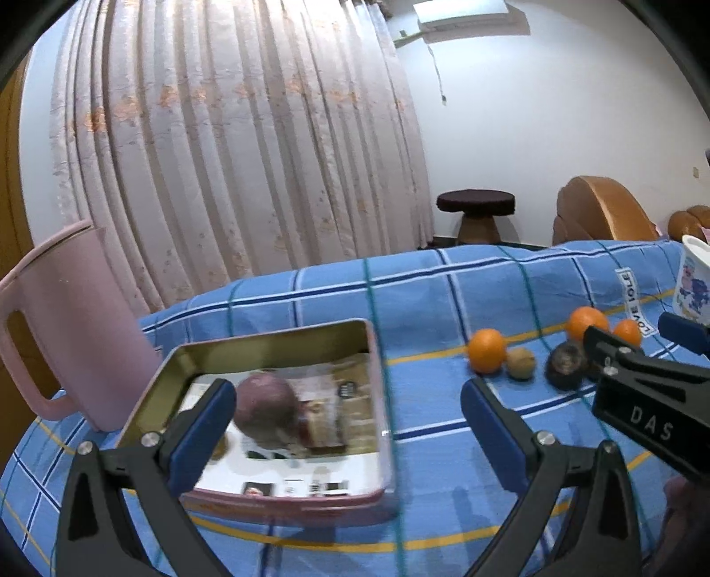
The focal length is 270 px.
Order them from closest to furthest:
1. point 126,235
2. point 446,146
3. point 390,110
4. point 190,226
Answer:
point 126,235, point 190,226, point 390,110, point 446,146

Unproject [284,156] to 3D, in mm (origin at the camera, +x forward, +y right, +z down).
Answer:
(1075, -285, -664)

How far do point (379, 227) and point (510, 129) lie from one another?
1.470 meters

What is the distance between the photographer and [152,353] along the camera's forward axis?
26.9cm

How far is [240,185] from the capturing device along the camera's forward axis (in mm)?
970

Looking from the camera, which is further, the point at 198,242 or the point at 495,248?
the point at 198,242

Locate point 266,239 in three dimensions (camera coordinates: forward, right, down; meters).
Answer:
(1.095, -0.343, -0.272)

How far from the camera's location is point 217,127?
2.692ft

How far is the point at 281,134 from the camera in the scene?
103.5 centimetres

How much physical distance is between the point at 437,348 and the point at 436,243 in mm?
2296

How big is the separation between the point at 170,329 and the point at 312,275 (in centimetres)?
21.3

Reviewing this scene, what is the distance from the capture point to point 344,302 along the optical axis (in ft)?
0.866

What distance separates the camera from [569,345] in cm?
16.4

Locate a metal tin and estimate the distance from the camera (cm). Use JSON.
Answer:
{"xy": [373, 355], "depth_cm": 18.1}

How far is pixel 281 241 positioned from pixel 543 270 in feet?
3.432

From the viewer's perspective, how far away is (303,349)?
240 millimetres

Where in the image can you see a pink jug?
(58,329)

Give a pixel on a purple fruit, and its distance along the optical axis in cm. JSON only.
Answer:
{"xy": [266, 409], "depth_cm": 16.0}

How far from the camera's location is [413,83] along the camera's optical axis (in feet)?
5.747

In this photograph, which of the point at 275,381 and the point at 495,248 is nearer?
the point at 275,381
